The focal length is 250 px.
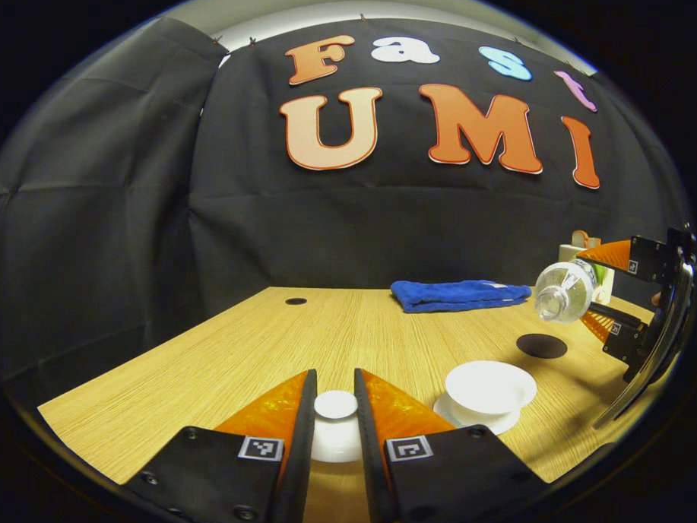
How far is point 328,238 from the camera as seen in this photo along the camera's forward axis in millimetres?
698

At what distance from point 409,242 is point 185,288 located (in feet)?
2.242

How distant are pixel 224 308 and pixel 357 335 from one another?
1.741ft

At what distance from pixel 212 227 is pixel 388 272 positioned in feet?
1.852

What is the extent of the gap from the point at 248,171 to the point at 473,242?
28.49 inches

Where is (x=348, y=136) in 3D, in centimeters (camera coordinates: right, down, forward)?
(0.6, -42.2, 63.6)

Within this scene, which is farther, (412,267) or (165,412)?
(412,267)

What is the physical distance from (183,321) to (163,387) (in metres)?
0.463

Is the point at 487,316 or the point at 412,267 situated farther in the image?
the point at 412,267

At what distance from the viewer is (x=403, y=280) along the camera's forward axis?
0.712 meters

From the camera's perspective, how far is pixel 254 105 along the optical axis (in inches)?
24.40

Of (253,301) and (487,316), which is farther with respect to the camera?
(253,301)

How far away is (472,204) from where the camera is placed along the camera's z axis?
62.5 cm

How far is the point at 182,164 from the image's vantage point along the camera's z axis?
1.827 feet

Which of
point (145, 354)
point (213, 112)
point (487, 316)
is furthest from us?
point (213, 112)

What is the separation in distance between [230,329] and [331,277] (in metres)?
0.376

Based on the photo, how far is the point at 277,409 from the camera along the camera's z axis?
9.0cm

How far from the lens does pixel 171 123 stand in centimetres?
47.2

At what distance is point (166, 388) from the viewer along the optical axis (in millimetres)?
197

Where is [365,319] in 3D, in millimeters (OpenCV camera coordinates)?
(37, 141, 505)

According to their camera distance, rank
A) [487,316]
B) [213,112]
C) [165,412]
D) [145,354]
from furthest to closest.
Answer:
[213,112], [487,316], [145,354], [165,412]

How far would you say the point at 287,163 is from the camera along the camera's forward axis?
2.157 feet

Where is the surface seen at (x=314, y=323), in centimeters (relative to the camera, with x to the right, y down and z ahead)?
(-6.9, 14.4, 48.0)
